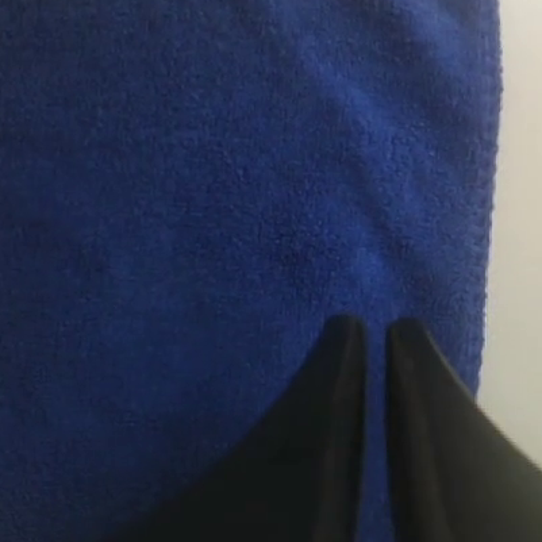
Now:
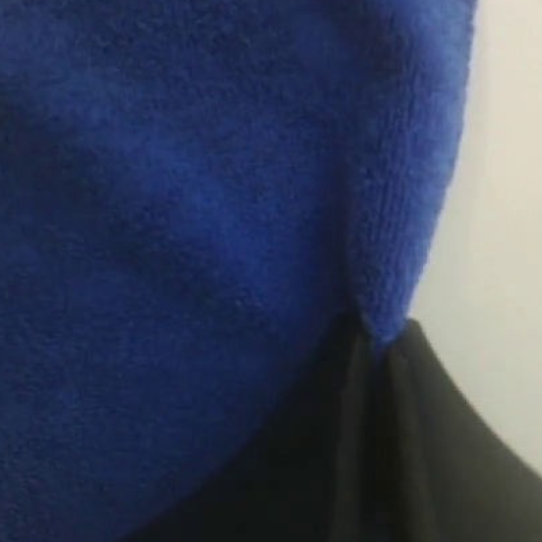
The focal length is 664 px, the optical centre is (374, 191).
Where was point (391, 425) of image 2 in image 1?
on the gripper
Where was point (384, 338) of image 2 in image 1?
on the gripper
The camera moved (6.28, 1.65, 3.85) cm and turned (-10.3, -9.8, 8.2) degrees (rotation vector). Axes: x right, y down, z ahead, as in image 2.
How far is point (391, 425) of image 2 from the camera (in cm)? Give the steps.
Same point in image 1: it moves with the camera, so can't triangulate
Depth ≈ 8.9 cm
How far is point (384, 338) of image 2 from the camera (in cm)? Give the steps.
Same point in image 1: it moves with the camera, so can't triangulate
Depth ≈ 10.6 cm
